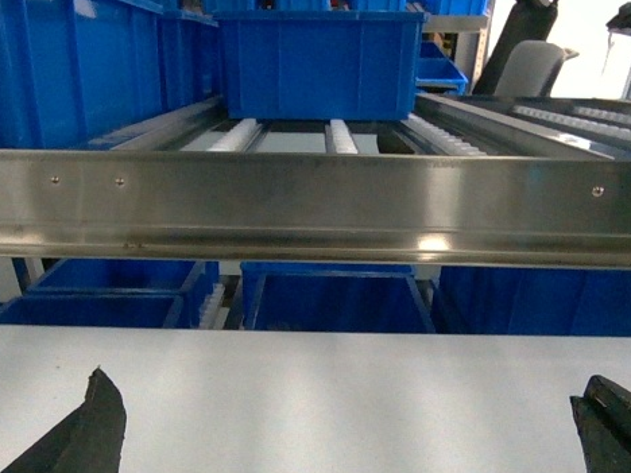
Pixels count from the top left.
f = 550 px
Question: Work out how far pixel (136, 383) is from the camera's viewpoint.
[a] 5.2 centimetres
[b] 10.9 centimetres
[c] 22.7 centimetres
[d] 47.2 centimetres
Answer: [d] 47.2 centimetres

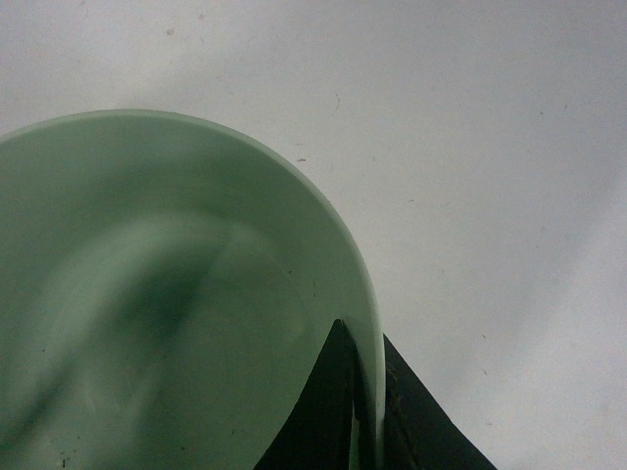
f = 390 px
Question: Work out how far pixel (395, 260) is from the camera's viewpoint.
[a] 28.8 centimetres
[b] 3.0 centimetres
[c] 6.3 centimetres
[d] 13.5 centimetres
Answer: [d] 13.5 centimetres

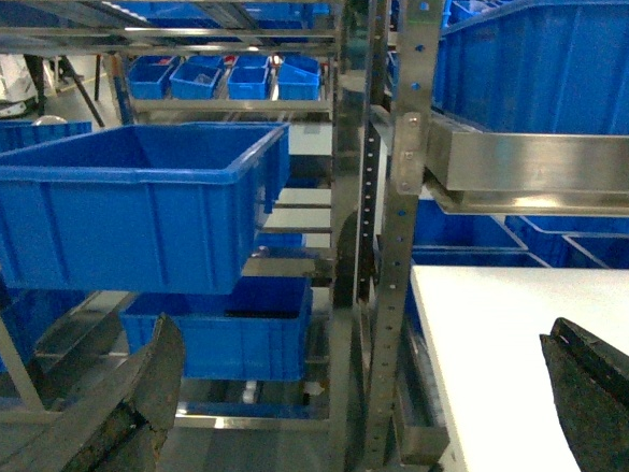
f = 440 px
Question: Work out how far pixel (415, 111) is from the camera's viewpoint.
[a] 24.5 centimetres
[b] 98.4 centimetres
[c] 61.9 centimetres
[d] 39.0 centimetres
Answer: [c] 61.9 centimetres

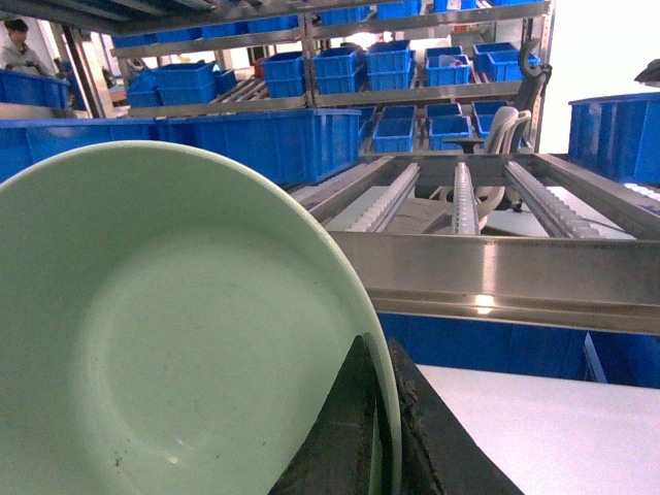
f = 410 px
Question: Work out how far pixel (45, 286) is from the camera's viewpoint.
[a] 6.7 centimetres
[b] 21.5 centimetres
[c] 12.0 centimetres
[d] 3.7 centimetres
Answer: [c] 12.0 centimetres

